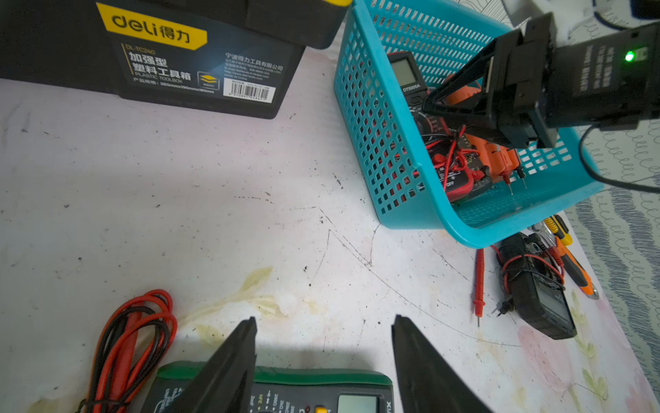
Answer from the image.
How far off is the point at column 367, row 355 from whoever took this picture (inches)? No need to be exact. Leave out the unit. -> 8
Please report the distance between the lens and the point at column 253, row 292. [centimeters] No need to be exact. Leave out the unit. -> 19
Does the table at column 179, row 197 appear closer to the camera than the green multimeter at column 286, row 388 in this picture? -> No.
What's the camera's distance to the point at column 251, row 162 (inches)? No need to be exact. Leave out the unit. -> 9
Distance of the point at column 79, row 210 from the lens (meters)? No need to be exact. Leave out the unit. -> 0.16
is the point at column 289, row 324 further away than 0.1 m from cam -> Yes.
